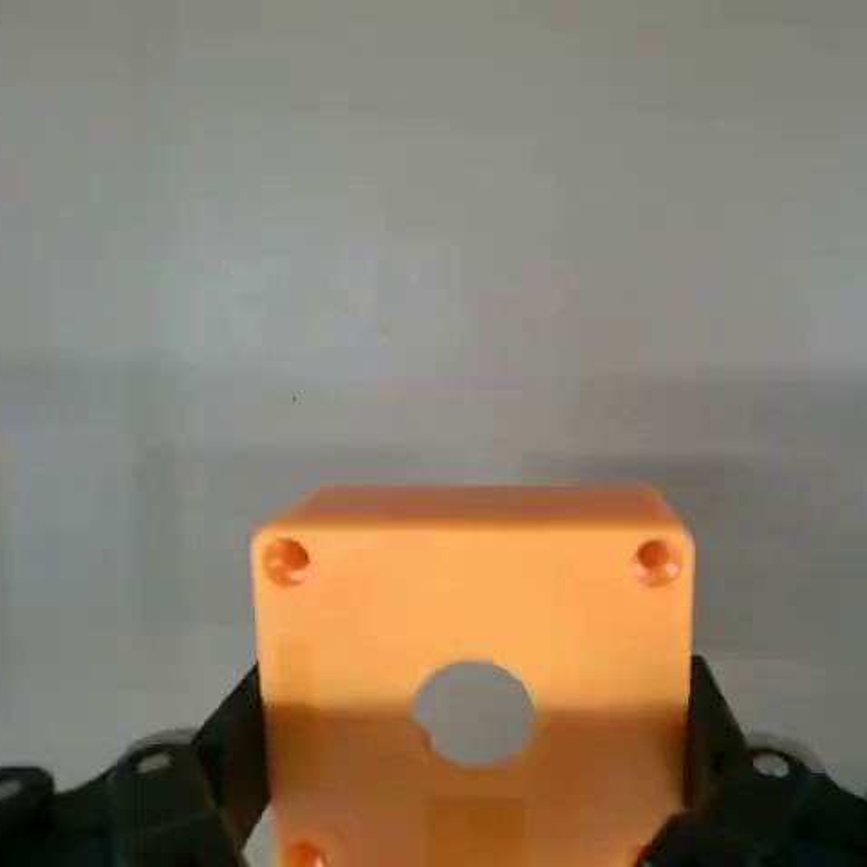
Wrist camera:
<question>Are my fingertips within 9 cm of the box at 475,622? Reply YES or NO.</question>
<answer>YES</answer>
